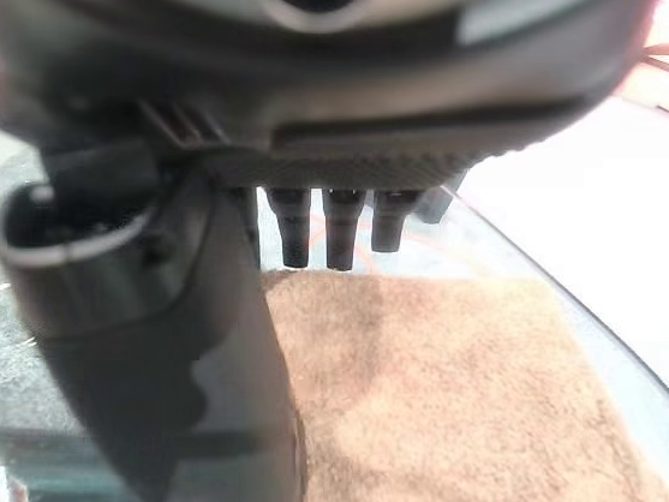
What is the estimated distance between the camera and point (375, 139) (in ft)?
0.18

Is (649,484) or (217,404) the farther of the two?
(649,484)

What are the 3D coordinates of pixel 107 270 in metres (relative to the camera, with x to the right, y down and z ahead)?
(-0.031, 0.003, 0.048)

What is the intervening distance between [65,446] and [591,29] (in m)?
0.23

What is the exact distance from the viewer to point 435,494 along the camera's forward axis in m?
0.15

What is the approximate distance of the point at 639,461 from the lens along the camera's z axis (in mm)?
183

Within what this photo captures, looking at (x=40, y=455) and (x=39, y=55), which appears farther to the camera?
(x=40, y=455)

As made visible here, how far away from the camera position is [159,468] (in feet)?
0.22

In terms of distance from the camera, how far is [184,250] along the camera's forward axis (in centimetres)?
5.4

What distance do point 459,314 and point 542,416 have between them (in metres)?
0.07

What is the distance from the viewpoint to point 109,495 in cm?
14.9

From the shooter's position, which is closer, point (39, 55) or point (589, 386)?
point (39, 55)

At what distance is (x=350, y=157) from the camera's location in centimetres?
6.3

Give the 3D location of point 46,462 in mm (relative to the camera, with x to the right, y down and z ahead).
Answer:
(-134, 99, 155)

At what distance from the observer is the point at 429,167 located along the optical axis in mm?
71

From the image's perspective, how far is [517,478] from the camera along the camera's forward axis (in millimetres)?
167

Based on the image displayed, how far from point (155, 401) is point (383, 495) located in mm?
133

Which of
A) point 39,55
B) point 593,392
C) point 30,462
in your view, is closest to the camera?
point 39,55

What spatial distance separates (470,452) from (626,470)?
0.08m

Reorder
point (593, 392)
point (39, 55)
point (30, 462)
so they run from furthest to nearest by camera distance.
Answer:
point (593, 392), point (30, 462), point (39, 55)

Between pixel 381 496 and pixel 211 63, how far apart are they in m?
0.17

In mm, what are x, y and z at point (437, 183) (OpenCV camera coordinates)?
(22, -14, 80)

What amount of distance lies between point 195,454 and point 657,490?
0.22 metres
